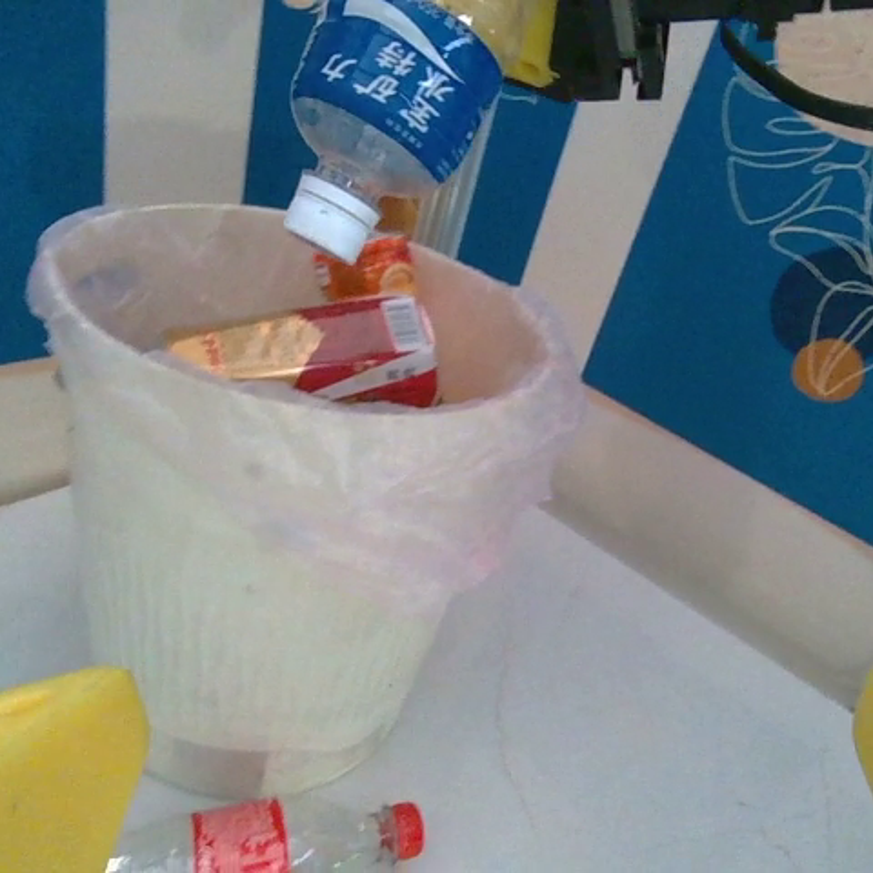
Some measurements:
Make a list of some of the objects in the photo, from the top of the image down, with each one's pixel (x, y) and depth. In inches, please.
orange box: [384, 266], 17.5 in
white trash can: [275, 579], 12.6 in
clear bottle red cap: [410, 835], 16.2 in

